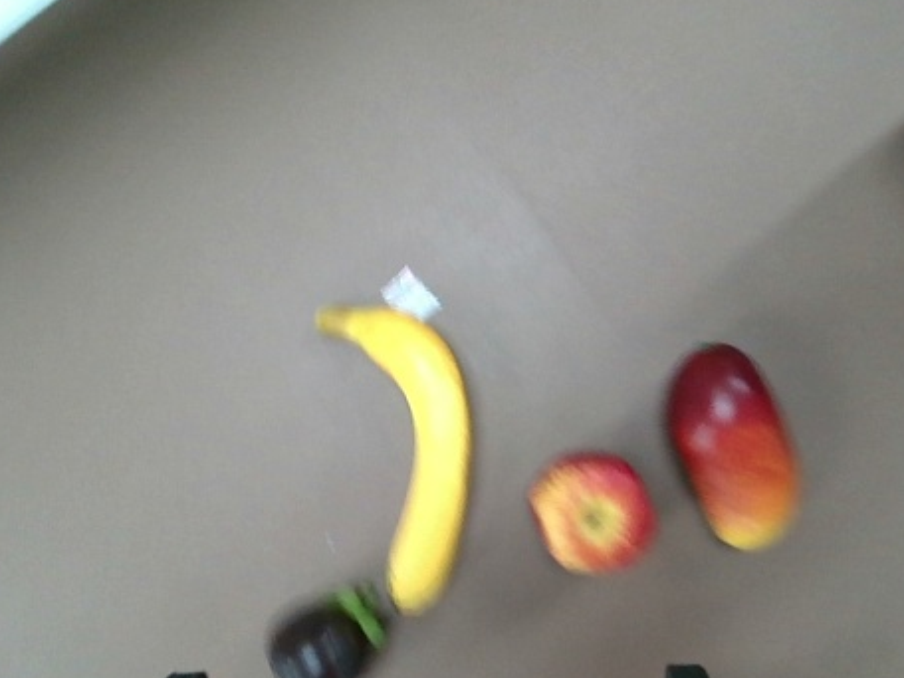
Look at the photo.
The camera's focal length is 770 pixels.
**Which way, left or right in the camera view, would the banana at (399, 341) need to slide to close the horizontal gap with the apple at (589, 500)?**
Right

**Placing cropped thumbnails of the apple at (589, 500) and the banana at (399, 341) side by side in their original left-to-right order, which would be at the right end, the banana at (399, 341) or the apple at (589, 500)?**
The apple

